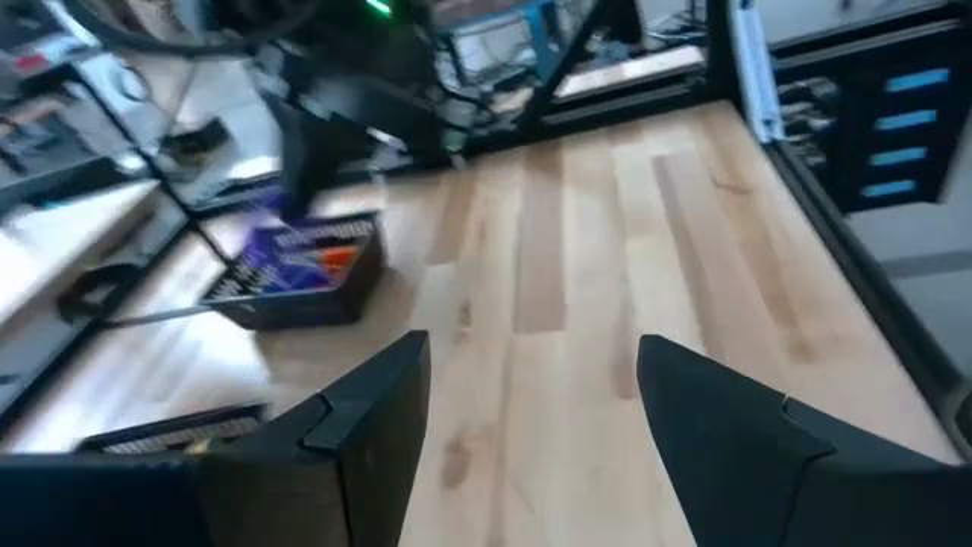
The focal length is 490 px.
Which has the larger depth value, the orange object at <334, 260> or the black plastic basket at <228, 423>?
The orange object
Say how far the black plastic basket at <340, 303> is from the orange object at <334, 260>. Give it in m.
0.074 metres
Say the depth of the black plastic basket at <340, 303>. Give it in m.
0.409 metres
